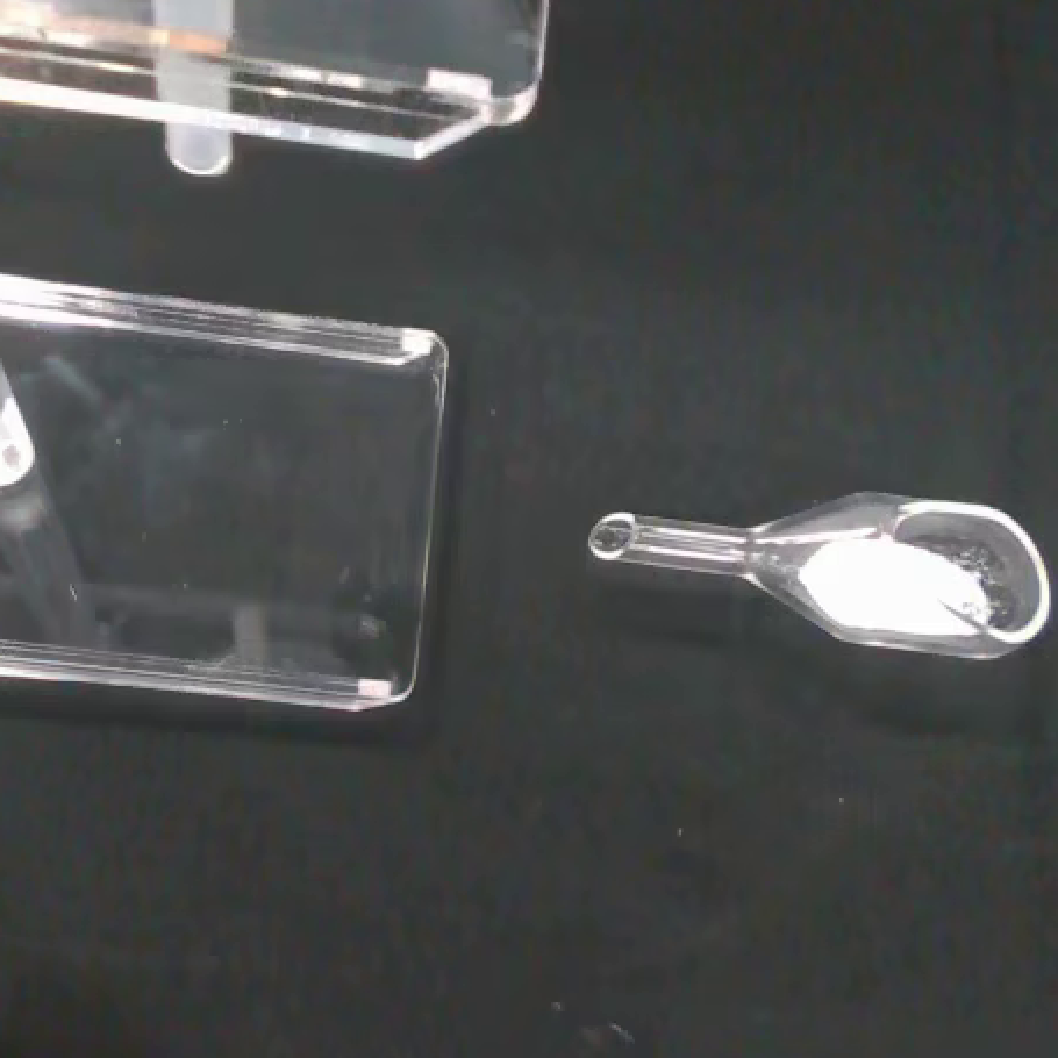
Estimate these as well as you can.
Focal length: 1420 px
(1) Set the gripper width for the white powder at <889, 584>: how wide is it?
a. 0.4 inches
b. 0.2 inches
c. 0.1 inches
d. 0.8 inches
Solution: d.
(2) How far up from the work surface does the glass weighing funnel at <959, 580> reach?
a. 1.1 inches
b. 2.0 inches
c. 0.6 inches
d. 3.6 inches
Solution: c.
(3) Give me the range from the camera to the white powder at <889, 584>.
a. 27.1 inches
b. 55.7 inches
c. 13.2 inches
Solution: c.
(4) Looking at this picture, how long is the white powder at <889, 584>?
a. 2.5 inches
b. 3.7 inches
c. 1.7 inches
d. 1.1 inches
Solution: c.
